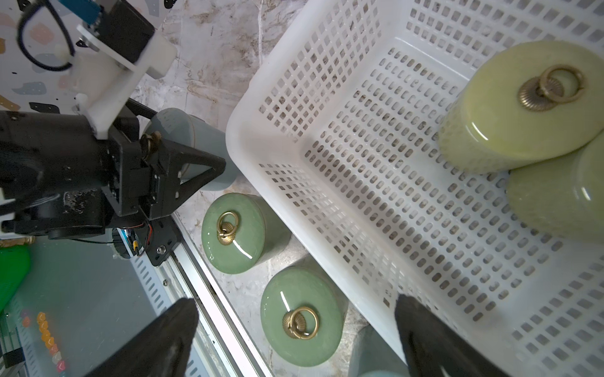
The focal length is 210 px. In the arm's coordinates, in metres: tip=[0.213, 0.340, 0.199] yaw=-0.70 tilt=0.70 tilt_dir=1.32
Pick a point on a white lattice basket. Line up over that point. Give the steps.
White lattice basket: pixel (405, 225)
Spot straight below the gripper: (332, 273)
Error right in the image ≈ 0.065 m
Error up in the image ≈ 0.034 m
Image right, in the arm's axes = (cos(yaw), sin(yaw)) = (cos(-0.70), sin(-0.70)) = (0.765, -0.644)
Image up, in the arm's axes = (-sin(yaw), cos(yaw)) = (0.644, 0.765)
Move = error right × image right + error up × image up = 0.065 × (0.765, -0.644) + 0.034 × (0.644, 0.765) = (0.072, -0.016) m
Target = tip + move = (0.213, 0.340) + (0.072, -0.016) = (0.285, 0.324) m
Length of the move = √(0.072² + (-0.016)²) = 0.074 m
Lined up already (within 0.02 m)? 0.074 ≥ 0.02, so no
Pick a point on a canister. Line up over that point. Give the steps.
Canister: pixel (246, 233)
Spot straight below the gripper: (332, 273)
Error right in the image ≈ -0.086 m
Error up in the image ≈ 0.027 m
Image right, in the arm's axes = (cos(yaw), sin(yaw)) = (cos(-0.70), sin(-0.70)) = (0.765, -0.644)
Image up, in the arm's axes = (-sin(yaw), cos(yaw)) = (0.644, 0.765)
Move = error right × image right + error up × image up = -0.086 × (0.765, -0.644) + 0.027 × (0.644, 0.765) = (-0.048, 0.076) m
Target = tip + move = (0.213, 0.340) + (-0.048, 0.076) = (0.165, 0.416) m
Length of the move = √((-0.048)² + 0.076²) = 0.090 m
Lined up already (within 0.02 m)? 0.090 ≥ 0.02, so no
